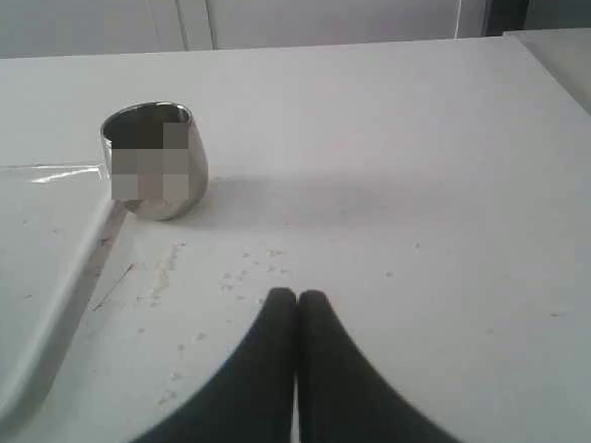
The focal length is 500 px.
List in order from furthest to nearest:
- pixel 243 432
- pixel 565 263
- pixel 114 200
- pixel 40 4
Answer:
pixel 40 4, pixel 114 200, pixel 565 263, pixel 243 432

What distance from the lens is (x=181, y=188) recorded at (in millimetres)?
400

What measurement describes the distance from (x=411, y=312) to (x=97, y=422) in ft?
0.647

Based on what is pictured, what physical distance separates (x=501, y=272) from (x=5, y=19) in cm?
98.6

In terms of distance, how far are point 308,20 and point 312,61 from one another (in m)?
0.308

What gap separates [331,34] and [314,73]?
357mm

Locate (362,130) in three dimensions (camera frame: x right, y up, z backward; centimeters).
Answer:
(7.1, 9.7, -52.4)

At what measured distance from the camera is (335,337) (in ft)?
0.297

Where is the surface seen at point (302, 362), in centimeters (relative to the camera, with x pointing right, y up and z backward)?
(0.1, -2.5, -9.0)

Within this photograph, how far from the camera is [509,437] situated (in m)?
0.263

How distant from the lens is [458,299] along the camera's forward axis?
1.103 ft

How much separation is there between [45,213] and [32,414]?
0.687 ft

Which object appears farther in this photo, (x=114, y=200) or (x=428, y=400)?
(x=114, y=200)

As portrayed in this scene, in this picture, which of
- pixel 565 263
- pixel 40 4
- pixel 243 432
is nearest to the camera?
pixel 243 432

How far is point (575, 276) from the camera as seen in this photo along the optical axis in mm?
343

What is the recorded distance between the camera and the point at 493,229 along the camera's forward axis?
386 millimetres

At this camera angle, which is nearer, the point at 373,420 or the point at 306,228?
the point at 373,420

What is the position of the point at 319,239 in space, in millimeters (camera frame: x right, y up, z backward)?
(19, -14, -394)

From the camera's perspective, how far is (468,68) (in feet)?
2.043

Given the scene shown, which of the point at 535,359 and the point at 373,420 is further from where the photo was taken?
the point at 535,359

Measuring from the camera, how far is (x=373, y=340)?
0.316m

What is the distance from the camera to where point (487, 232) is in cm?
38.5

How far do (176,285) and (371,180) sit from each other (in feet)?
0.636
